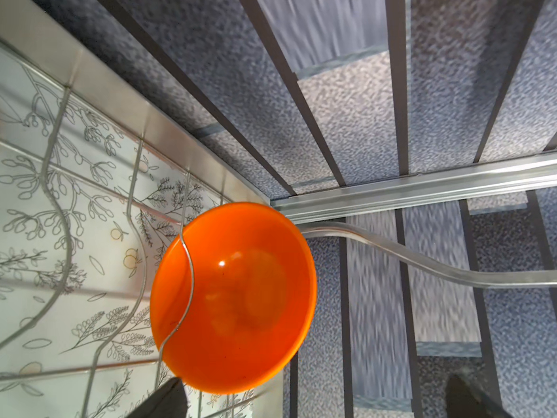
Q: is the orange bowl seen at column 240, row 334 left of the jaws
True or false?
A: true
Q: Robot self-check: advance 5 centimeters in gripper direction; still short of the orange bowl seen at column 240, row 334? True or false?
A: true
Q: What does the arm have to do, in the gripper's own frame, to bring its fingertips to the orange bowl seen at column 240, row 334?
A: 5.2 centimeters left, 5.0 centimeters down and 7.4 centimeters forward
